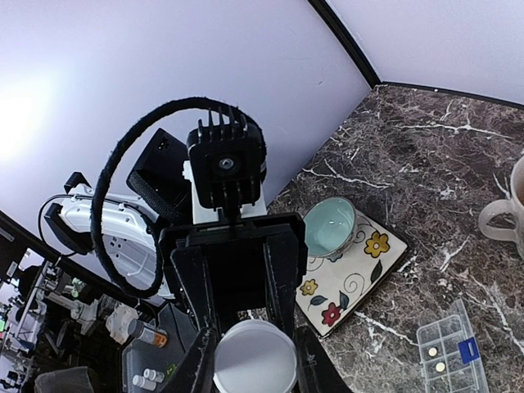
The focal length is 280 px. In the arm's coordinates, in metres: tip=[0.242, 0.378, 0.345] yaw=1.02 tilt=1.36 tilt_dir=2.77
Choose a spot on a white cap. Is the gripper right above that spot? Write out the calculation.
White cap: pixel (255, 356)
Going straight down, the gripper lands at: (424, 384)
Offset right in the image ≈ 0.007 m (measured parallel to the ground, though from here the point appears left of the landing spot)
Offset up in the image ≈ -0.010 m (measured parallel to the ground, though from here the point appears above the landing spot)
Image right, in the arm's axes = (cos(yaw), sin(yaw)) = (cos(1.02), sin(1.02)) = (0.523, 0.852)
Image up, in the arm's axes = (-sin(yaw), cos(yaw)) = (-0.852, 0.523)
Move = offset right × image right + offset up × image up = 0.007 × (0.523, 0.852) + (-0.010) × (-0.852, 0.523) = (0.012, 0.001) m
New position = tip + move = (0.242, 0.378) + (0.012, 0.001) = (0.254, 0.379) m
Distance to move = √(0.012² + 0.001²) = 0.012 m
Lined up (within 0.02 m)? 0.012 < 0.02, so yes
